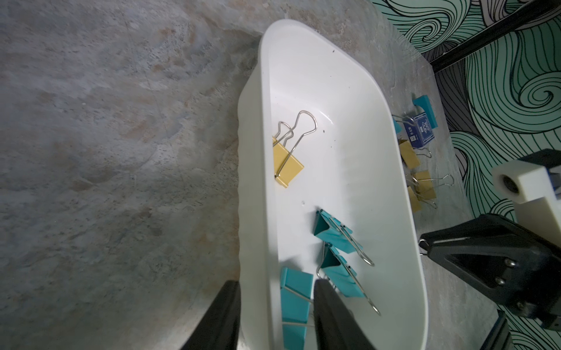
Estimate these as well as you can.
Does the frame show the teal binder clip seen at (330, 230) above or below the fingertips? above
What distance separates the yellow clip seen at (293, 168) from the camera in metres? 0.185
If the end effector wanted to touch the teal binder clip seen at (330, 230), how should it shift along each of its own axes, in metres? right: 0.051, down: 0.037, forward: 0.083
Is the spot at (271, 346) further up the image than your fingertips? no
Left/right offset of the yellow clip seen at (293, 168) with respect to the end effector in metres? right: 0.015
